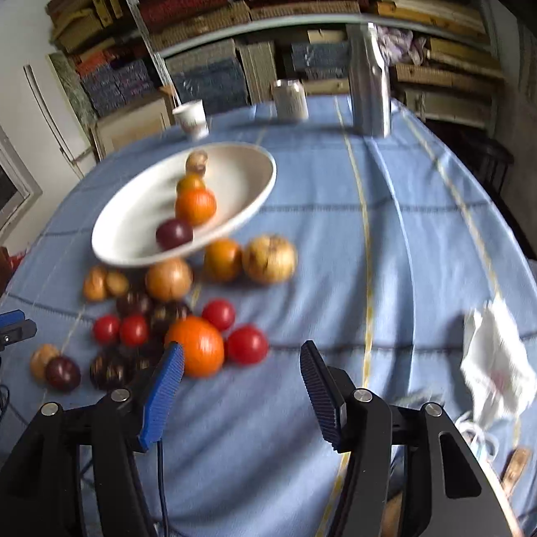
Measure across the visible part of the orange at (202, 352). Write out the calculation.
Real size ≈ 4.3 cm
Edges: (182, 319), (215, 372)
Size in the image = √((215 − 182)² + (372 − 319)²) = 62 px
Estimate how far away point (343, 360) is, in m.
0.162
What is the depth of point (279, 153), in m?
0.368
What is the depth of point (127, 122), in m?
1.181
